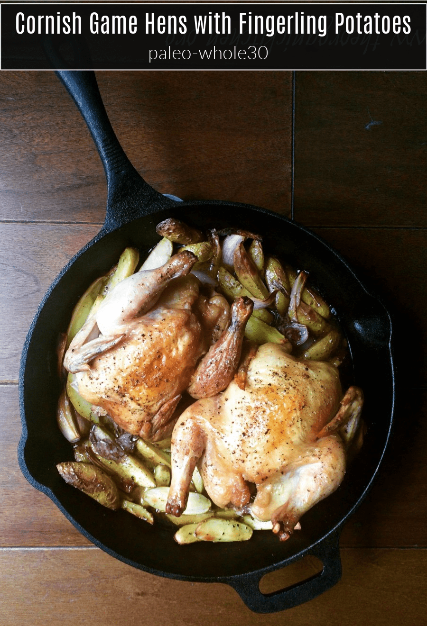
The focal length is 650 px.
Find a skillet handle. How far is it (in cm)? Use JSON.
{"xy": [109, 151], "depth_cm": 49.5}
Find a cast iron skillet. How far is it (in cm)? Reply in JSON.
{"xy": [44, 383], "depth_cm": 53.4}
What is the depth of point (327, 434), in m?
0.495
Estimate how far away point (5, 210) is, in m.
0.582
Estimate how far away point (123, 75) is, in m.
0.587
